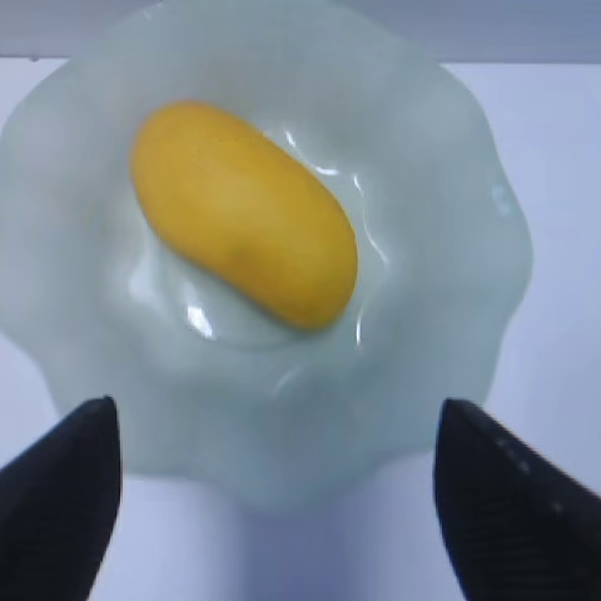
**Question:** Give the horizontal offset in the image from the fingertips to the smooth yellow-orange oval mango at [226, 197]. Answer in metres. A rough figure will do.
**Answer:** 0.02 m to the left

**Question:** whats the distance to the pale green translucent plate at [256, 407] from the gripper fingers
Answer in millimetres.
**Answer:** About 146 mm

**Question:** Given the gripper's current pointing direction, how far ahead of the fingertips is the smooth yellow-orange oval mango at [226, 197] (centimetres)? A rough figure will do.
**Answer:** About 13 cm

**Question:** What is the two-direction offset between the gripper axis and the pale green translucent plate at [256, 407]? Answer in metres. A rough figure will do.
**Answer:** 0.01 m to the left; 0.07 m down

